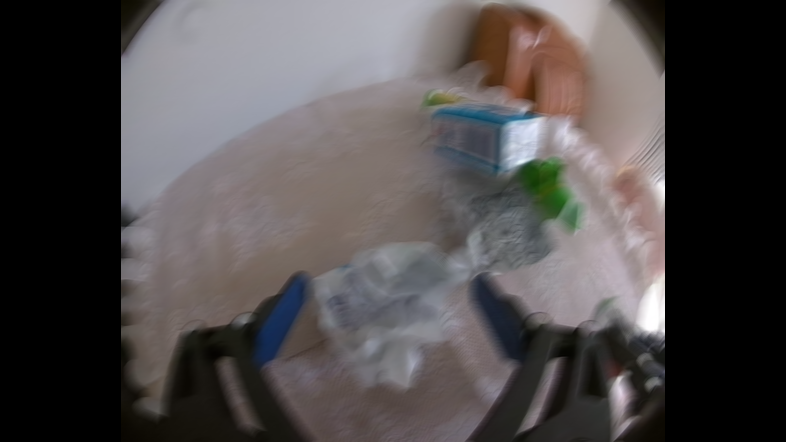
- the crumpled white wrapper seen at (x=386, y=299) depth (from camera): 4 inches.
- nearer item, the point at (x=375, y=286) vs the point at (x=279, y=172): The point at (x=375, y=286).
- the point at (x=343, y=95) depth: 11 inches.
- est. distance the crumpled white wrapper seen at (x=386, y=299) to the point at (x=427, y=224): 3 inches.
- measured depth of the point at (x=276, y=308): 3 inches.
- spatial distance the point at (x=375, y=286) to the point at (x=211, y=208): 8 inches.
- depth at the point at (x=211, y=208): 6 inches.
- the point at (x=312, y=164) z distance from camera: 8 inches.
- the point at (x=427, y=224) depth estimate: 6 inches.
